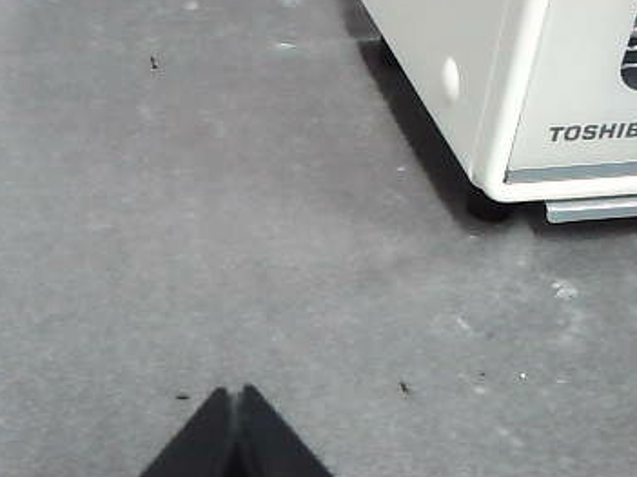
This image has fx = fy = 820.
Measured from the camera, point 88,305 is 11.9 inches away.
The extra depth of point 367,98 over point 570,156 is 4.7 inches.
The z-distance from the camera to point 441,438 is 10.5 inches.
